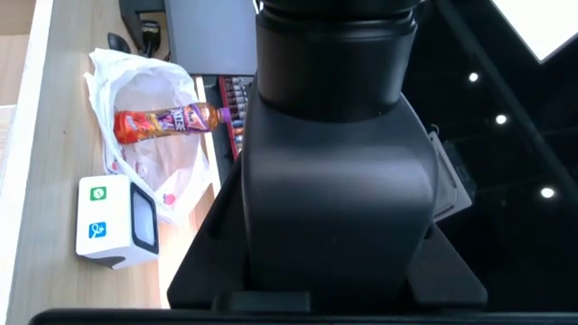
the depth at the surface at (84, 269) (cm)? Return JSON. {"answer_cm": 34}
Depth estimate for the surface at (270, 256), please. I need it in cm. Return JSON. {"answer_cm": 7}
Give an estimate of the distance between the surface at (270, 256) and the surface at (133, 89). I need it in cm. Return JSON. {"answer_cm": 64}
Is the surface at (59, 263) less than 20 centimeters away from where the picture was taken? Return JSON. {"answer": false}
